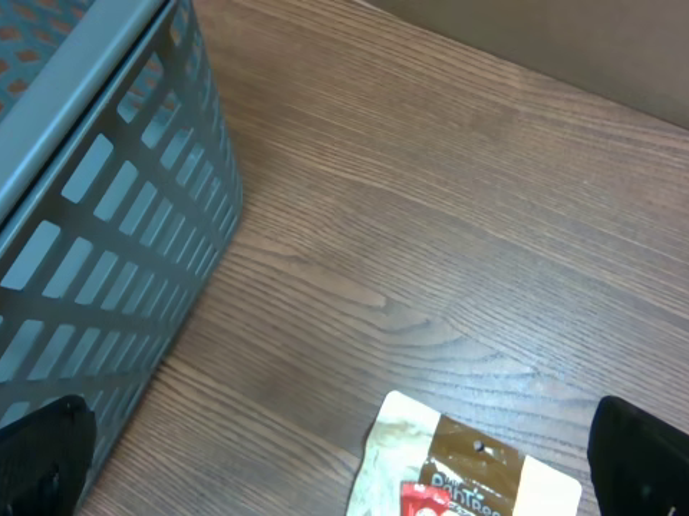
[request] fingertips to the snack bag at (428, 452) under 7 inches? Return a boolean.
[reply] false
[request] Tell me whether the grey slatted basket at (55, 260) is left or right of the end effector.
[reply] Easy: left.
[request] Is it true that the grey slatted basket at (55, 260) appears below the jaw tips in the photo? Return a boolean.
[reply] False.
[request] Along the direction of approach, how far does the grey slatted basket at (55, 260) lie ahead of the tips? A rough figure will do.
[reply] Approximately 9 centimeters.
